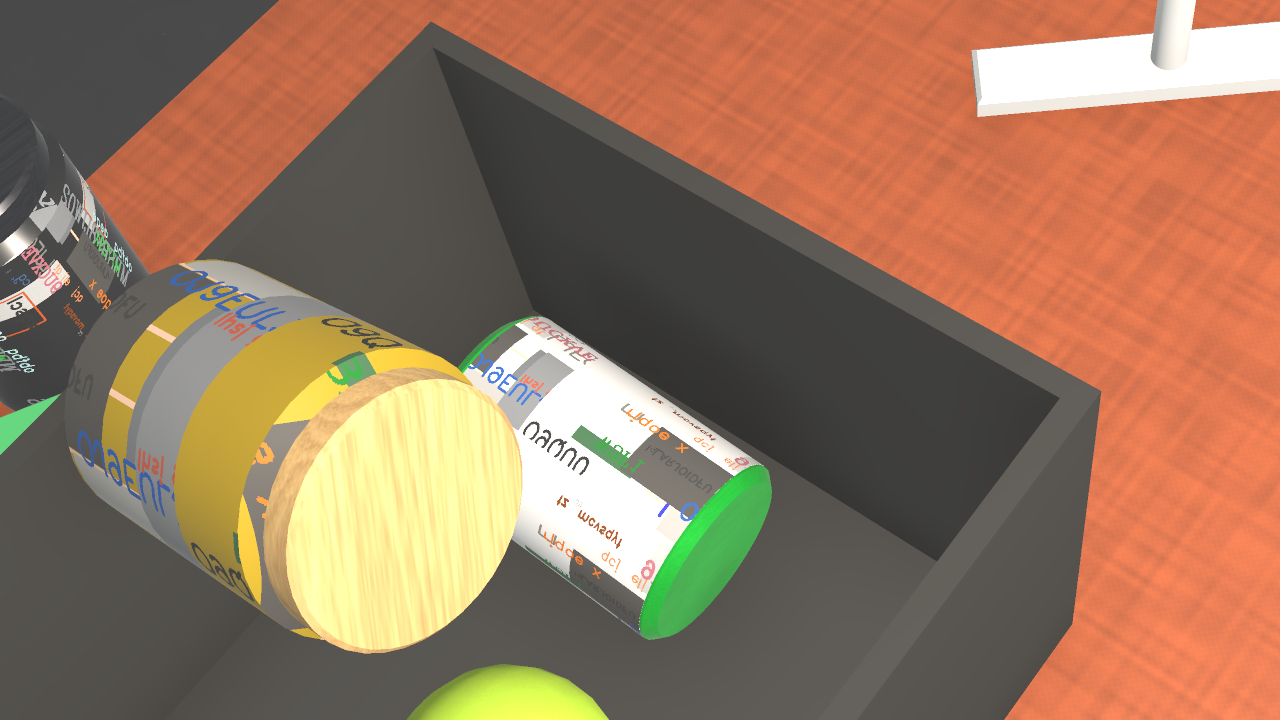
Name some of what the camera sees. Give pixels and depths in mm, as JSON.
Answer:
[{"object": "jar", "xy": [295, 453], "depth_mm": 481}]

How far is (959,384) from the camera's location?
54.7 centimetres

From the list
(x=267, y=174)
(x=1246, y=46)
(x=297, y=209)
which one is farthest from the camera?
(x=267, y=174)

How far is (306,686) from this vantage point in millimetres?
685

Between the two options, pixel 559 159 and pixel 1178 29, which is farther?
pixel 1178 29

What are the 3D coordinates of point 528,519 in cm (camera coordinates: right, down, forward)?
(-3.9, 5.6, 64.0)

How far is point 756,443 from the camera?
70.2cm

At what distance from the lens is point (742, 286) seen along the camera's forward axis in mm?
597

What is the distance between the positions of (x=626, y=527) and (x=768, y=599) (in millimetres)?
82

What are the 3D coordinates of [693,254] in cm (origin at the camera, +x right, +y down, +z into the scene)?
(1.8, -3.5, 60.3)

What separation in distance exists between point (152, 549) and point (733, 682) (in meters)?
0.211

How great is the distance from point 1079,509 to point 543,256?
235mm

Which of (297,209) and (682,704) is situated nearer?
(297,209)

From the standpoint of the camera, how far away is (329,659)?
2.262ft

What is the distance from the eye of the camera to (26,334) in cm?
70.8

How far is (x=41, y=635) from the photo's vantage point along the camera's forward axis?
0.603 meters

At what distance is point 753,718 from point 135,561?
223 mm

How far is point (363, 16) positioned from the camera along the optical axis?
86.0 centimetres
